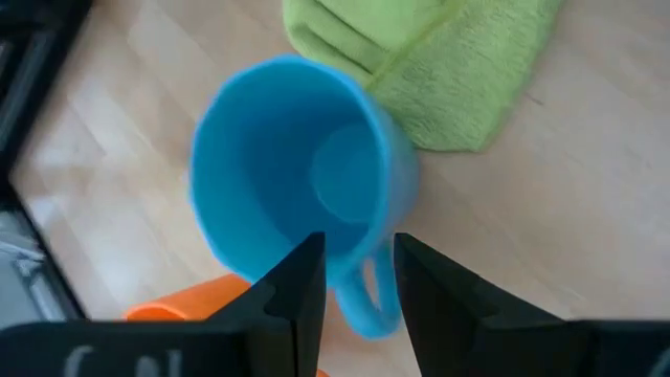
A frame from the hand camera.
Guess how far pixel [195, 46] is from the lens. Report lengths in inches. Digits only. 10.6
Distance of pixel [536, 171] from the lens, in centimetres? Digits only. 17.5
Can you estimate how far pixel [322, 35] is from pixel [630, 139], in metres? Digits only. 0.170
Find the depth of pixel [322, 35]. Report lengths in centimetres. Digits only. 20.7
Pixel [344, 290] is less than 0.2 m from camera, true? yes
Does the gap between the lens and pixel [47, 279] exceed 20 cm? yes
